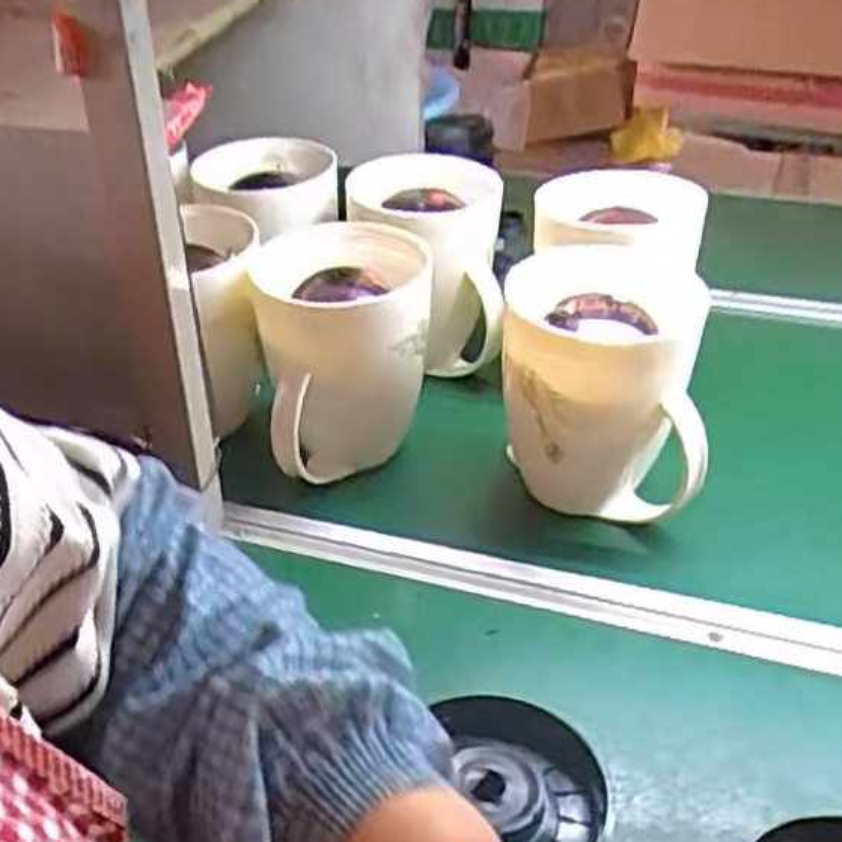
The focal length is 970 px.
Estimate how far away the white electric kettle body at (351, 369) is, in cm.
76.6
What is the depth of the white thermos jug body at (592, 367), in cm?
72.3
